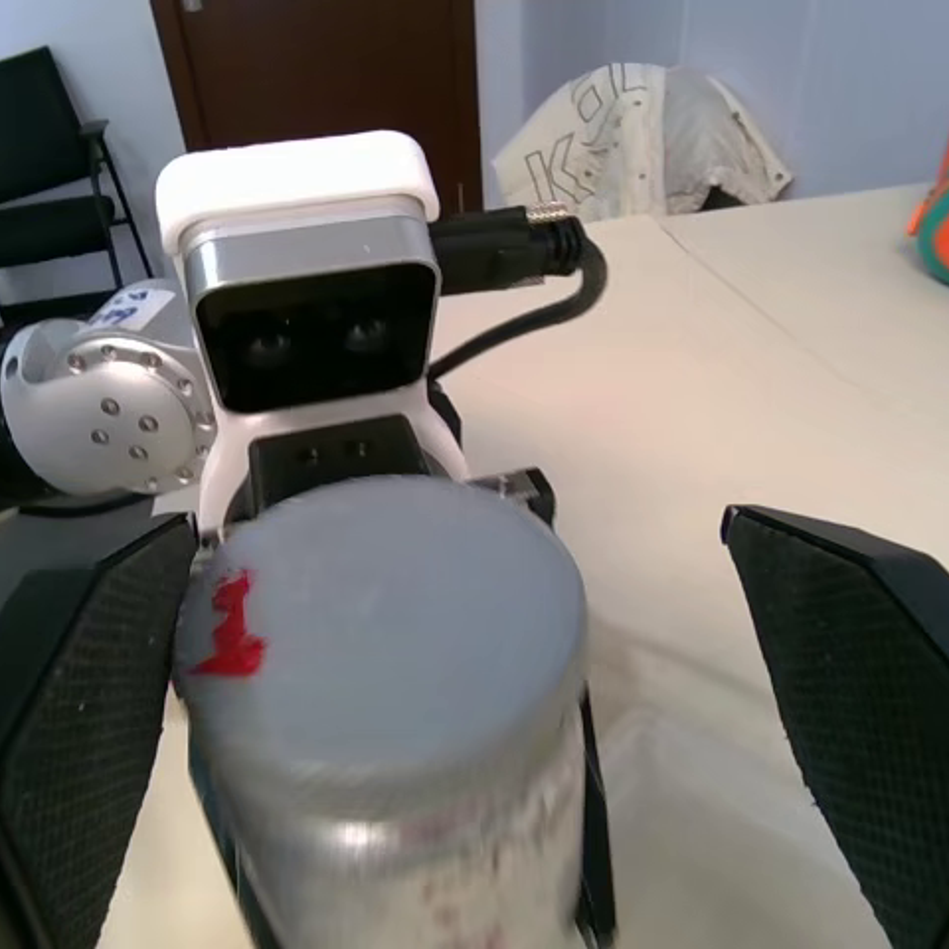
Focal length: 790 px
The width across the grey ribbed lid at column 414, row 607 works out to 0.047 meters.
